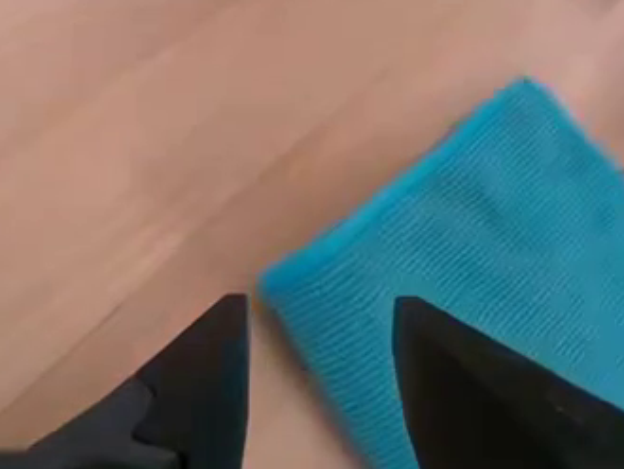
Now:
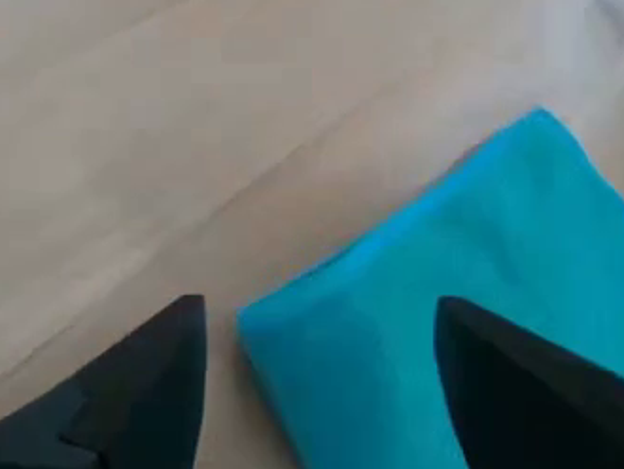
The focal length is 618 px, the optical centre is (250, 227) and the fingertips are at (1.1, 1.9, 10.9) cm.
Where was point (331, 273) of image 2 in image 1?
[334, 238]
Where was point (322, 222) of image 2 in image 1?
[325, 195]
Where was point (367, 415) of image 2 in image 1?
[371, 351]
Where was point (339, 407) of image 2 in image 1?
[348, 345]
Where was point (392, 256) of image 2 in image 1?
[386, 221]
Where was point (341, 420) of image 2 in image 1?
[350, 356]
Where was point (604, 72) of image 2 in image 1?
[591, 32]
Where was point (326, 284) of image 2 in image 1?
[330, 248]
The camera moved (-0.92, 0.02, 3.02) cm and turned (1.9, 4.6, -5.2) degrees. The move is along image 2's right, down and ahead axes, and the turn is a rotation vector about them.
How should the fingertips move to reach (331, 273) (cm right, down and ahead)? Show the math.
Match in image 1: (334, 238)
Lens distortion: small
Without the rotation = (334, 238) rotated by (-1.9, -4.6, 5.2) degrees = (282, 264)
Parallax in x = 282 - 331 = -49 px
Pixels from centre = 282 - 250 = 32 px
Depth = (focal length × move right - pixels from centre × move ahead) / parallax = (618 × (-0.92) - 32 × 3.02) / (-49) = (-568.56 - 96.64) / (-49) = -665.2 / (-49) = 13.6 cm
Right of the camera = (x - centre x) × depth / focal length = (331 - 250) × 13.6 / 618 = 1.8 cm
Down from the camera = (y - centre y) × depth / focal length = (273 - 227) × 13.6 / 618 = 1.0 cm
Offset = (right, down, depth) - fingertips = (1.8, 1.0, 13.6) - (1.1, 1.9, 10.9) = (0.7, -0.9, 2.7) cm
Between the fingers? no
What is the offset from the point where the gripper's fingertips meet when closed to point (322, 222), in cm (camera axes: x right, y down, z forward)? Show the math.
Match in image 1: (325, 195)
Lens distortion: small
Without the rotation = (325, 195) rotated by (-1.9, -4.6, 5.2) degrees = (277, 220)
Parallax in x = 277 - 322 = -45 px
Pixels from centre = 277 - 250 = 27 px
Depth = (focal length × move right - pixels from centre × move ahead) / parallax = (618 × (-0.92) - 27 × 3.02) / (-45) = (-568.56 - 81.54) / (-45) = -650.1 / (-45) = 14.4 cm
Right of the camera = (x - centre x) × depth / focal length = (322 - 250) × 14.4 / 618 = 1.7 cm
Down from the camera = (y - centre y) × depth / focal length = (222 - 227) × 14.4 / 618 = -0.1 cm
Offset = (right, down, depth) - fingertips = (1.7, -0.1, 14.4) - (1.1, 1.9, 10.9) = (0.6, -2.0, 3.5) cm
Between the fingers? no
